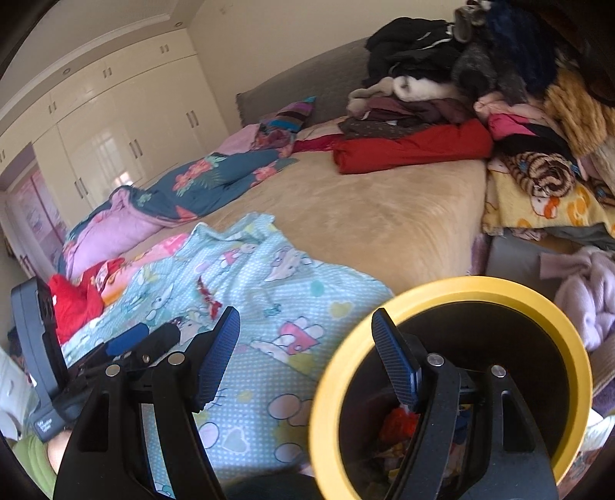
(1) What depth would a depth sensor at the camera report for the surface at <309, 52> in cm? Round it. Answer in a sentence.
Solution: The camera's distance to the surface at <309, 52> comes out to 134 cm.
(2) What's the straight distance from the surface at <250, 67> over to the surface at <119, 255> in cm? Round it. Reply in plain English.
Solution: Straight-line distance, the surface at <250, 67> to the surface at <119, 255>: 209 cm.
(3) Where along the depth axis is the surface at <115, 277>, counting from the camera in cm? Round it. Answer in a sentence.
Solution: The range from the camera to the surface at <115, 277> is 52 cm.
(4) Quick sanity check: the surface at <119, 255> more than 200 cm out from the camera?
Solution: no
